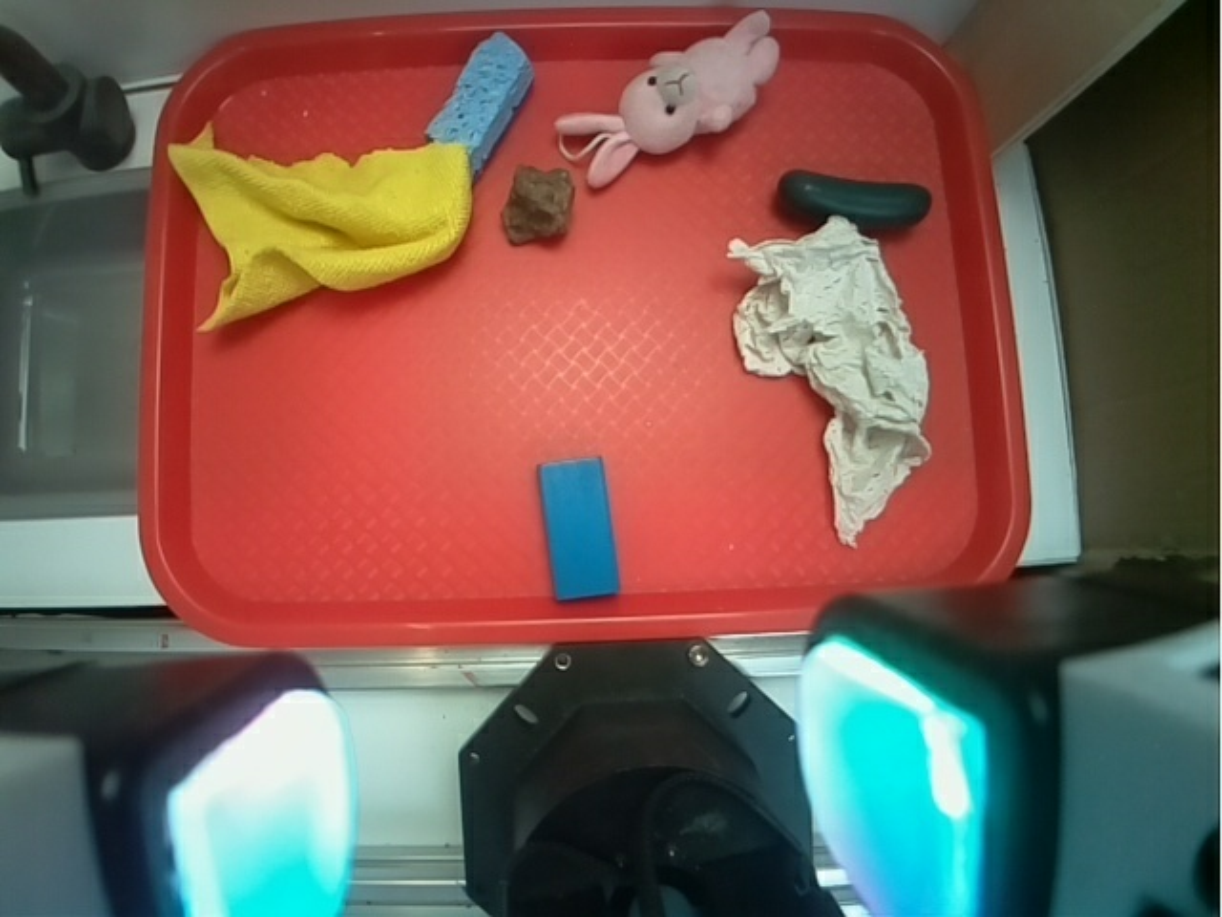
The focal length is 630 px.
Check whether the width of the rock is under 1.8 in.
a. Yes b. No
a. Yes
Need depth of the rock from the camera.
a. 32 in b. 6 in c. 19 in d. 11 in
d. 11 in
